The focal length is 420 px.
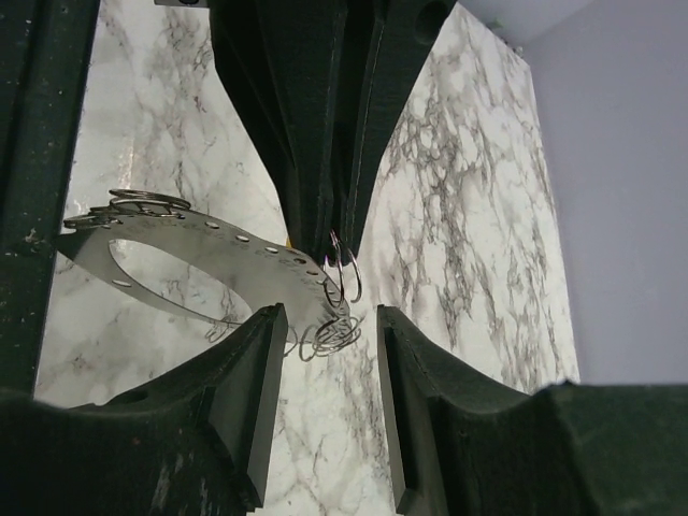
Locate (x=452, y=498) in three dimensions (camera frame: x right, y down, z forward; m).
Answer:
(0.015, 0.034, 0.060)

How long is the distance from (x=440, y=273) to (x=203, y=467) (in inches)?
17.09

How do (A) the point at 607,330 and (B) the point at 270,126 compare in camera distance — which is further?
(A) the point at 607,330

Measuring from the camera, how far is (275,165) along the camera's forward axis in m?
0.14

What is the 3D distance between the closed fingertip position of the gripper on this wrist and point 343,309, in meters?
0.006

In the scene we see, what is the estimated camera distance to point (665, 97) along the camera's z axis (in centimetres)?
63.7

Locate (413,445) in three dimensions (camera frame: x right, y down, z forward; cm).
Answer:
(1.3, 3.5, 8.0)

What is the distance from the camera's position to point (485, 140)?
62.4 cm

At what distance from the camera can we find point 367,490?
13.88 inches

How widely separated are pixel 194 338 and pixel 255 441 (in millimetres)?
204

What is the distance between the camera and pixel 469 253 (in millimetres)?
531

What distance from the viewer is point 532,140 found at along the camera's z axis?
739mm

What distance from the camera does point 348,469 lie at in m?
0.35

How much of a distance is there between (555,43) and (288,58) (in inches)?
34.97

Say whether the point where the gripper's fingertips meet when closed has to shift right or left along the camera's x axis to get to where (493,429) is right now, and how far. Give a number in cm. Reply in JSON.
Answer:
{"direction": "right", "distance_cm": 2.1}

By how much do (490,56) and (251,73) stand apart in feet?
2.31

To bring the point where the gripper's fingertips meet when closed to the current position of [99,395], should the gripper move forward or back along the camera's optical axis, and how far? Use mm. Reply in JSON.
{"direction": "forward", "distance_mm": 97}

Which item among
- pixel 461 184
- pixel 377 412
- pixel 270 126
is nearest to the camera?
pixel 270 126

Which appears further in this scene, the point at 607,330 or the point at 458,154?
the point at 607,330

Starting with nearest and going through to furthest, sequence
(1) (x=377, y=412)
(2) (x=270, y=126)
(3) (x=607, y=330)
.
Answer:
(2) (x=270, y=126) → (1) (x=377, y=412) → (3) (x=607, y=330)

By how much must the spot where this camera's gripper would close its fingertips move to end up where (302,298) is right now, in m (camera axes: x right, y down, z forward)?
(-0.010, -0.006, 0.004)

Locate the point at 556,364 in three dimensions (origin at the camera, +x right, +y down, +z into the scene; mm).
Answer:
(308, 153, 617)

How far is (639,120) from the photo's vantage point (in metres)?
0.66

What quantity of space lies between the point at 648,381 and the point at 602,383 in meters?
0.06

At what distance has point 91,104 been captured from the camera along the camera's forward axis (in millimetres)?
278

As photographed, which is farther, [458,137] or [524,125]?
[524,125]

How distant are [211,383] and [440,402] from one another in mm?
43
